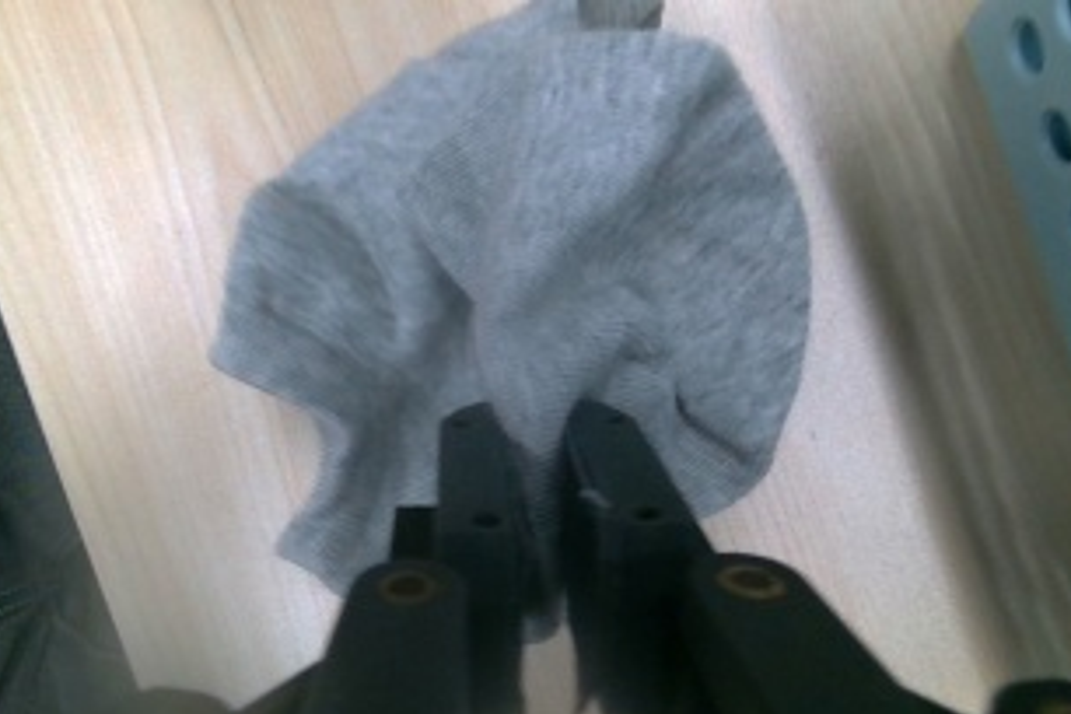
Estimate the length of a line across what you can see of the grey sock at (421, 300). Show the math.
True size: about 10.7 cm
Opposite edges: (215, 344), (804, 220)
Size in pixels = sqrt((804 - 215)^2 + (344 - 220)^2) = 602 px
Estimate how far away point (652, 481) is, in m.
0.09
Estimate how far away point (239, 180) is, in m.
0.17
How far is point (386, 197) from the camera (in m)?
0.14
